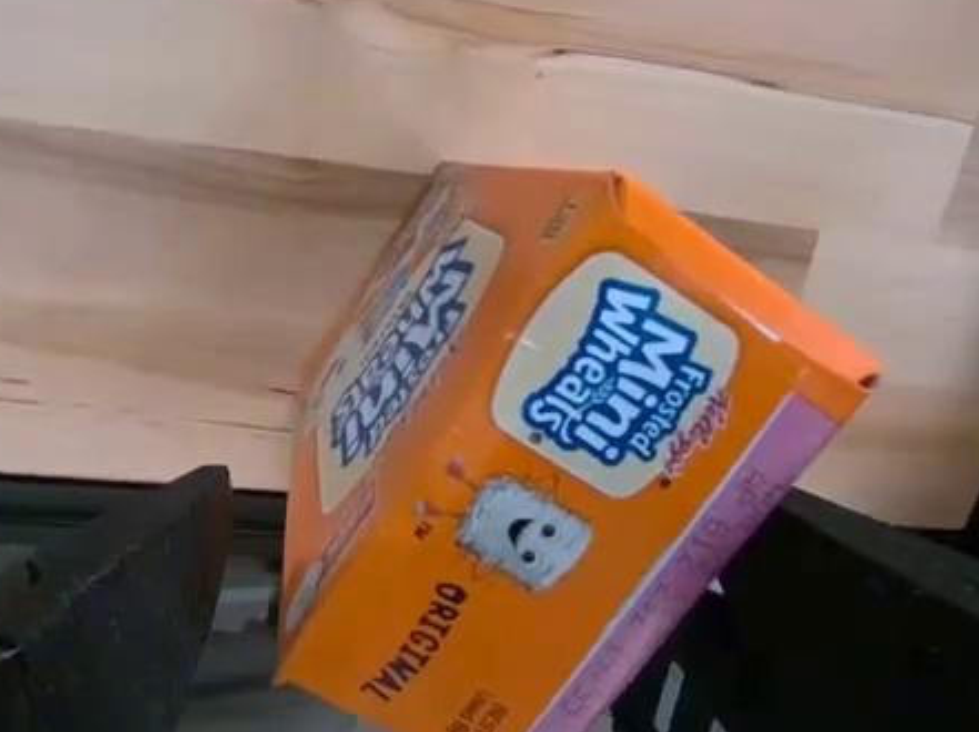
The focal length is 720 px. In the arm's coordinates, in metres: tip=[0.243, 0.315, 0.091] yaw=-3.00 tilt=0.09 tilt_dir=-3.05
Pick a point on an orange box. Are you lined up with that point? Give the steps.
Orange box: pixel (578, 393)
Where the gripper would land: (477, 491)
Offset right in the picture ≈ 0.006 m
Offset up in the picture ≈ 0.025 m
Picture right, in the arm's axes = (cos(yaw), sin(yaw)) = (cos(-3.00), sin(-3.00)) = (-0.990, -0.141)
Picture up, in the arm's axes = (-sin(yaw), cos(yaw)) = (0.141, -0.990)
Move = offset right × picture right + offset up × picture up = 0.006 × (-0.990, -0.141) + 0.025 × (0.141, -0.990) = (-0.002, -0.026) m
Target = tip + move = (0.243, 0.315) + (-0.002, -0.026) = (0.241, 0.289) m
Distance to move = √((-0.002)² + (-0.026)²) = 0.026 m
Lined up (within 0.02 m)? 0.026 ≥ 0.02, so no
